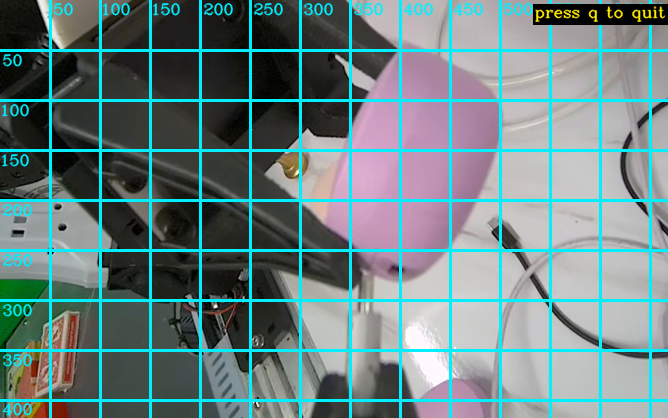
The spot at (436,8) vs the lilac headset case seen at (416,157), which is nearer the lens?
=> The lilac headset case seen at (416,157).
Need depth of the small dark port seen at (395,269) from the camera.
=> About 10.2 cm.
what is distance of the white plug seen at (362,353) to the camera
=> About 9.5 cm.
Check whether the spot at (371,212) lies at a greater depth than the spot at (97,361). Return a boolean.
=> False
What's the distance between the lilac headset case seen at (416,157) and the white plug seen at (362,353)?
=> About 3.5 cm.
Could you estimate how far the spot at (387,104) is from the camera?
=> About 9.0 cm.
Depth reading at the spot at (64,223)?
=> About 38.7 cm.
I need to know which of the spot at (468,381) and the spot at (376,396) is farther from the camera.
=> The spot at (468,381).
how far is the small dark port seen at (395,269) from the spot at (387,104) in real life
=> About 3.2 cm.
